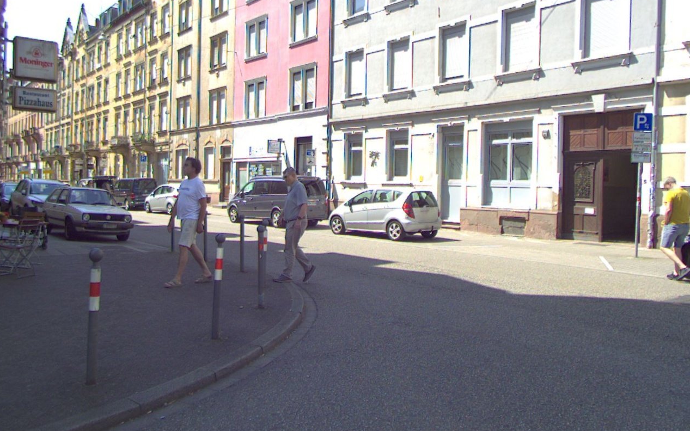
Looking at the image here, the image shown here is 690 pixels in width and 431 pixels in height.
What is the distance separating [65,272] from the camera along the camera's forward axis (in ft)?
26.3

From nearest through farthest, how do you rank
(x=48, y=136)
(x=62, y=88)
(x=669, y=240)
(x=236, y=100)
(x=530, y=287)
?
(x=530, y=287)
(x=669, y=240)
(x=236, y=100)
(x=62, y=88)
(x=48, y=136)

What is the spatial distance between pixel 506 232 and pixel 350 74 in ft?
33.8

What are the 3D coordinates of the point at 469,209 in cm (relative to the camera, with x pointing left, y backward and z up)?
(-437, -1963, 21)

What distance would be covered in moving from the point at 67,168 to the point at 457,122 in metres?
52.0

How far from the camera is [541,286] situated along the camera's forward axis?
8.44m

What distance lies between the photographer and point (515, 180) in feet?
61.1

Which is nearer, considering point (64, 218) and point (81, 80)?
point (64, 218)

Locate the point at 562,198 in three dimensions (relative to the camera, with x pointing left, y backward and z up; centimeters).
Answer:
(-677, -1753, 53)

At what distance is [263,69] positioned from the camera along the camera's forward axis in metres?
29.2

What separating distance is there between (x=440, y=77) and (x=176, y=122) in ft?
75.3

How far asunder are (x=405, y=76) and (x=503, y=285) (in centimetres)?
1464

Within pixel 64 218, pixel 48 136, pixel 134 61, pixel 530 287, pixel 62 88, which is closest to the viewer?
pixel 530 287

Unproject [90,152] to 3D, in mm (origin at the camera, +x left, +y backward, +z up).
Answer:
(25736, -51909, 6070)

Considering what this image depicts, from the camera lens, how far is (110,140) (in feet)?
146

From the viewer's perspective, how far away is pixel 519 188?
1853 cm

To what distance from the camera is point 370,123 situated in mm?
23149

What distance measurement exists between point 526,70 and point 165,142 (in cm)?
2834

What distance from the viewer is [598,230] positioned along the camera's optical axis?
1967cm

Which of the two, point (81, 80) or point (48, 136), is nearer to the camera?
point (81, 80)

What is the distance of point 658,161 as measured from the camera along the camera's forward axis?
15349 mm

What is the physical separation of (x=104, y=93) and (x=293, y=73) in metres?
30.4

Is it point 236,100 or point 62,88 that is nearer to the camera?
point 236,100
